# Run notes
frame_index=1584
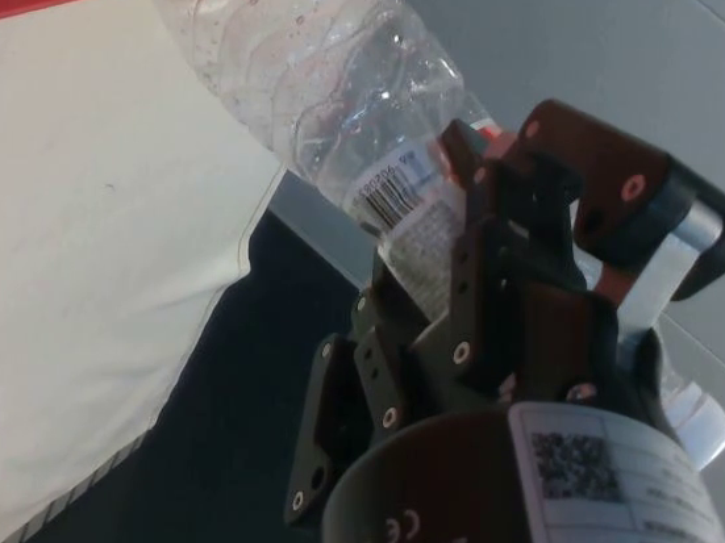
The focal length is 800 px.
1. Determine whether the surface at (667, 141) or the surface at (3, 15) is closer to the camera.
The surface at (3, 15)
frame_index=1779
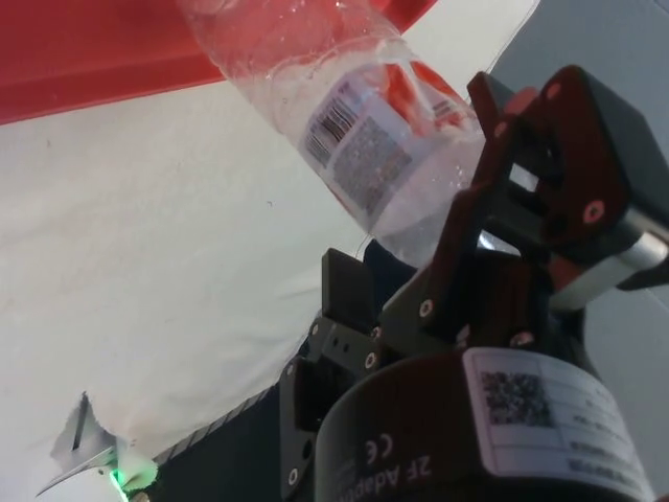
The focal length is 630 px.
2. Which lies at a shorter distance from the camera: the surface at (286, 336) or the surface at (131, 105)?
The surface at (131, 105)
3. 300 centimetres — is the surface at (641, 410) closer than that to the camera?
Yes
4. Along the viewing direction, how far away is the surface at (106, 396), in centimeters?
Roughly 66.6 centimetres
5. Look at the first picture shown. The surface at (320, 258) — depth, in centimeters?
Roughly 146.4 centimetres
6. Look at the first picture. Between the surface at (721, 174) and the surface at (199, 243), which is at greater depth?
The surface at (721, 174)
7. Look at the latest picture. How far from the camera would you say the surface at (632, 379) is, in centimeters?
Roughly 131.6 centimetres
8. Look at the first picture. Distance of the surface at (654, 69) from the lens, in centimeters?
Roughly 111.2 centimetres
